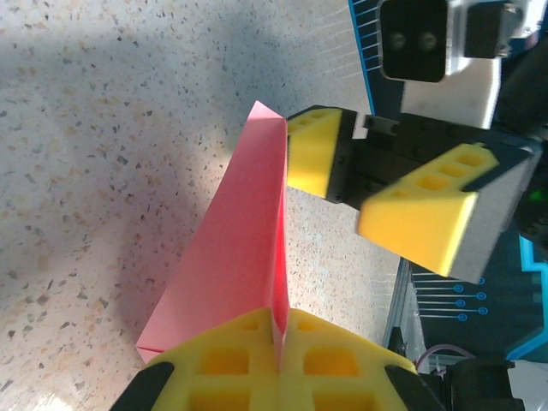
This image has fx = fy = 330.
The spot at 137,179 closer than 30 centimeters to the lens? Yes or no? Yes
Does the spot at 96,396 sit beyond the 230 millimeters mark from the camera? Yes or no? No
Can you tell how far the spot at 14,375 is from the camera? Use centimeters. Around 9.7 centimeters
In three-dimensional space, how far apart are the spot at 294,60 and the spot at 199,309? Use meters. Around 0.252 meters
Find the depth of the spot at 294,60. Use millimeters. Around 301 millimeters
